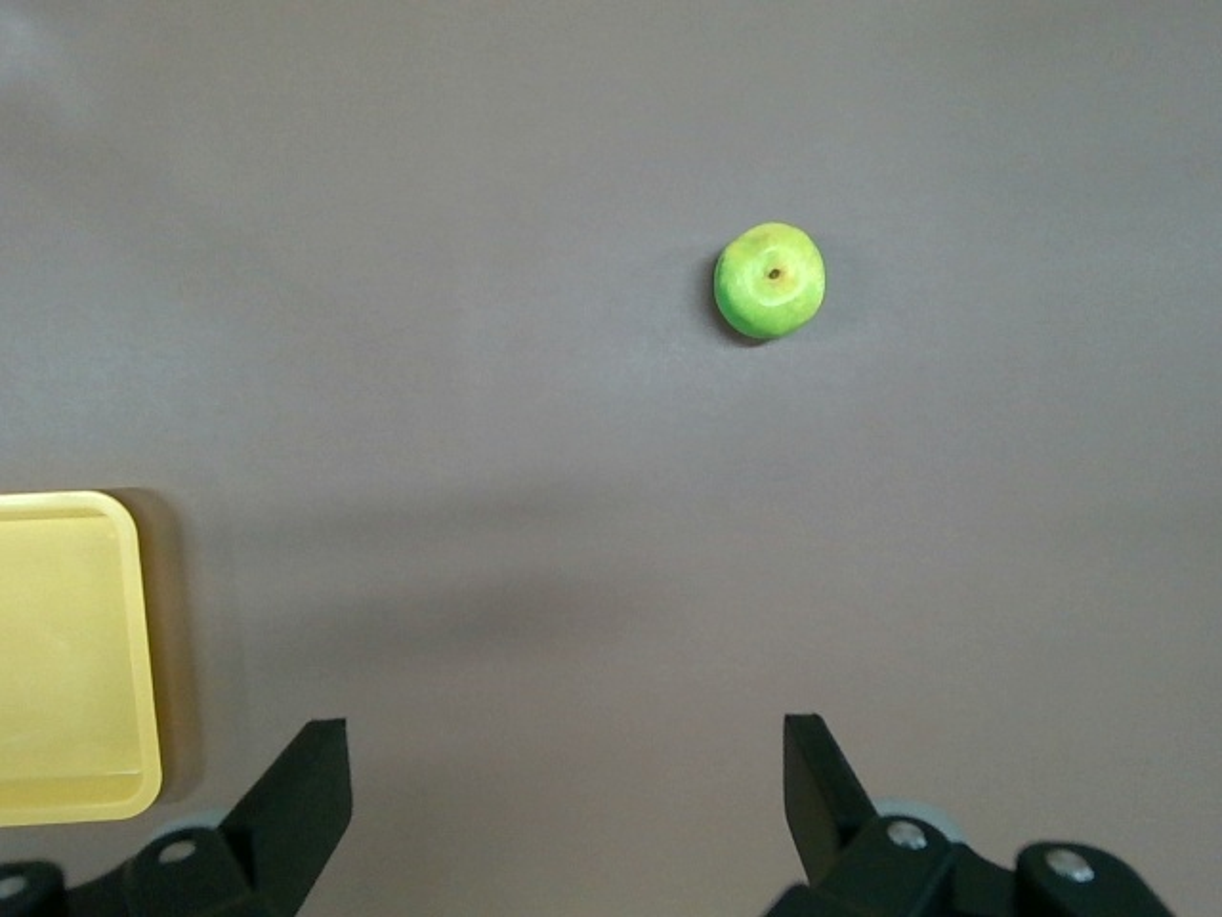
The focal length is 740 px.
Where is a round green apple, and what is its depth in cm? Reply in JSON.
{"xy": [770, 277], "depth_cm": 52.0}
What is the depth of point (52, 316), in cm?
57.6
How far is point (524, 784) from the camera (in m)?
0.614
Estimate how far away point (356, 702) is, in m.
0.606
